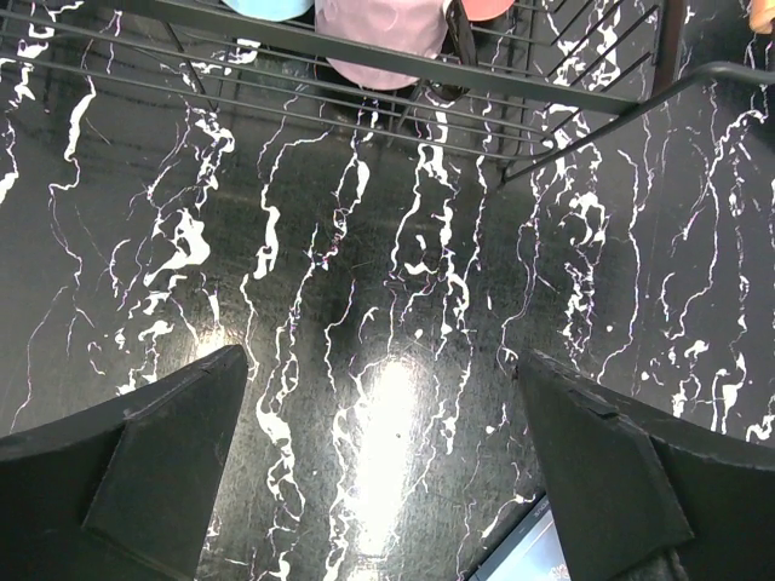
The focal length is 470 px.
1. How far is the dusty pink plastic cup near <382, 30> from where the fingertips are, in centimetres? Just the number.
20.8
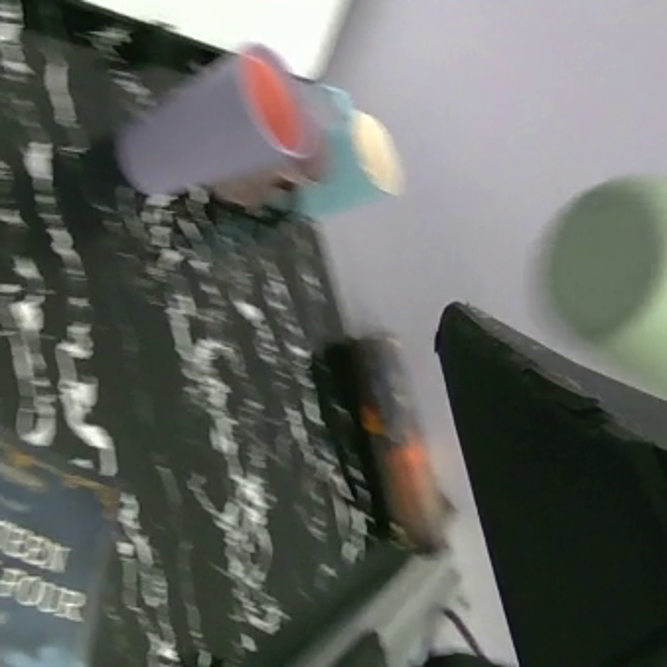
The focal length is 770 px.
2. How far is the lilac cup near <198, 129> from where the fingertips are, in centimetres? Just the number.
40.3
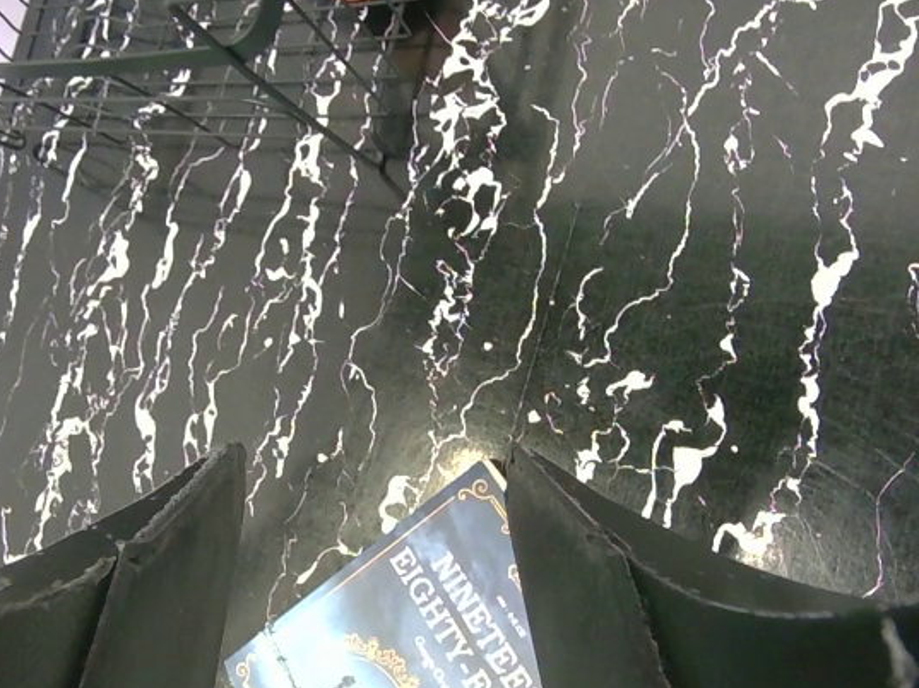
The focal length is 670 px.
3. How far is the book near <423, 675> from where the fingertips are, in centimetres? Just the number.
25.0
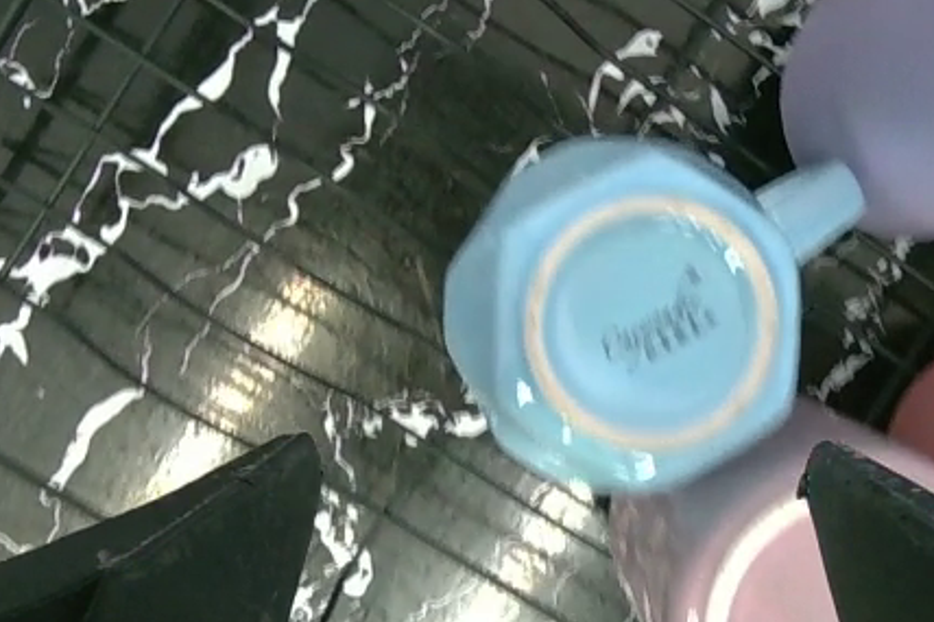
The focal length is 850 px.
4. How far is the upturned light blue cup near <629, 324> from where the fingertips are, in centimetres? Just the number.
2.9
